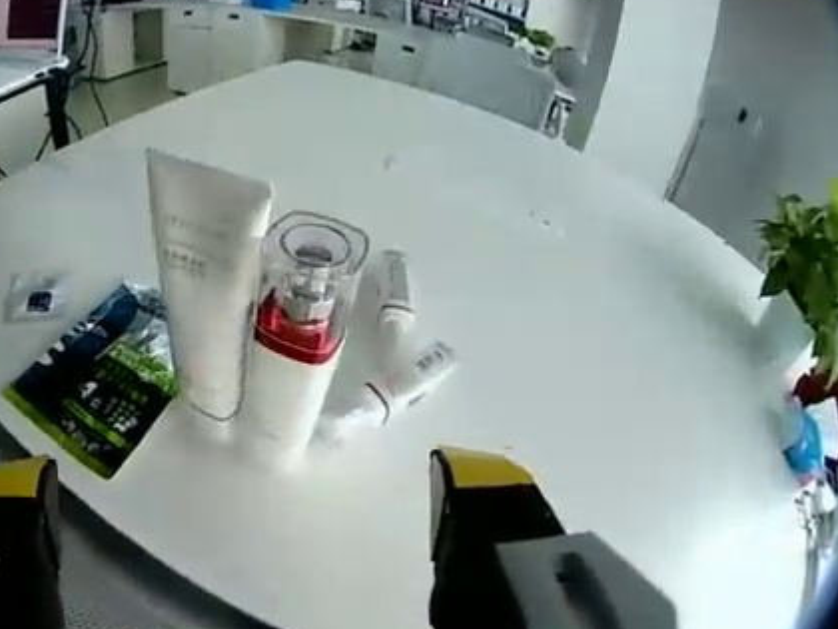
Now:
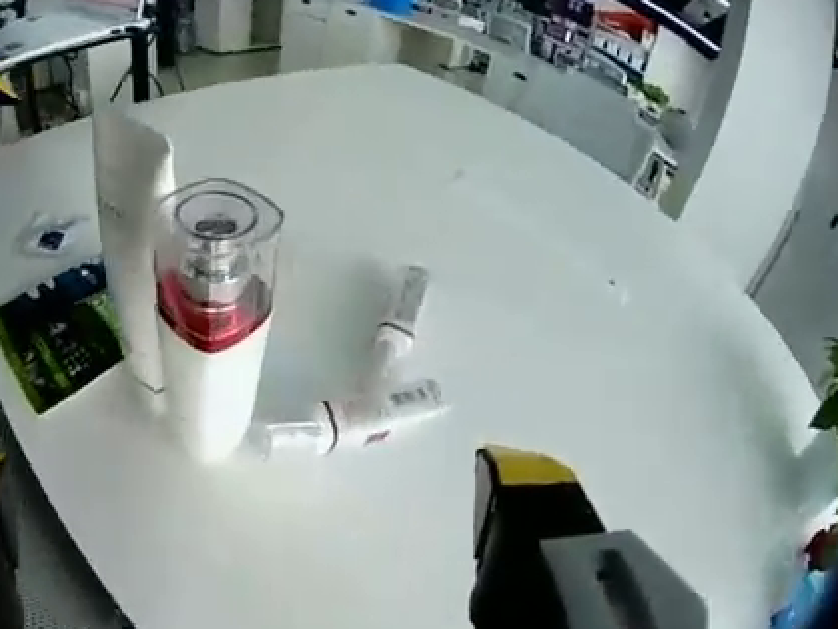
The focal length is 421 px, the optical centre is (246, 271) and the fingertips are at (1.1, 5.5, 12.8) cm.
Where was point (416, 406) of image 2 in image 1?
[436, 367]
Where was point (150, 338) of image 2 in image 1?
[229, 369]
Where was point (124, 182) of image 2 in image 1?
[204, 229]
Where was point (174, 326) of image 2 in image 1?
[281, 348]
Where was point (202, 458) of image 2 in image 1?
[285, 463]
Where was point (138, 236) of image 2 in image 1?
[229, 277]
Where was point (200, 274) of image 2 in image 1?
[300, 296]
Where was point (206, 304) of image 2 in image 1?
[307, 323]
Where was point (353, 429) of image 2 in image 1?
[398, 398]
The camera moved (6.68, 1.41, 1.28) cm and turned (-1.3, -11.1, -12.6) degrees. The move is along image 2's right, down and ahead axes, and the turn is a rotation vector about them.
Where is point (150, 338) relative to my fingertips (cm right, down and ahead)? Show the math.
Match in image 1: (229, 369)
Lens distortion: small
Without the rotation = (229, 369) rotated by (1.3, 11.1, 12.6) degrees = (290, 362)
Shift in x = 290 - 150 = 140 px
Pixels from centre = 290 - 246 = 44 px
Depth = (focal length * move right - pixels from centre * move ahead) / shift = (421 * 6.68 - 44 * 1.28) / 140 = (2812.28 - 56.32) / 140 = 2755.96 / 140 = 19.7 cm
Right of the camera: about -4.6 cm
Down from the camera: about 3.2 cm
From the fingertips = (right, down, depth) - fingertips = (-4.6, 3.2, 19.7) - (1.1, 5.5, 12.8) = (-5.7, -2.3, 6.9) cm
If I closed now, would that point be between the fingertips? no
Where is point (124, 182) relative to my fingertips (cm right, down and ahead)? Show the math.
Match in image 1: (204, 229)
Lens distortion: small
Without the rotation = (204, 229) rotated by (1.3, 11.1, 12.6) degrees = (296, 220)
Shift in x = 296 - 124 = 172 px
Pixels from centre = 296 - 246 = 50 px
Depth = (focal length * move right - pixels from centre * move ahead) / shift = (421 * 6.68 - 50 * 1.28) / 172 = (2812.28 - 64) / 172 = 2748.28 / 172 = 16.0 cm
Right of the camera: about -4.9 cm
Down from the camera: about -3.5 cm
From the fingertips = (right, down, depth) - fingertips = (-4.9, -3.5, 16.0) - (1.1, 5.5, 12.8) = (-6.0, -9.0, 3.2) cm
If I closed now, would that point be between the fingertips? no
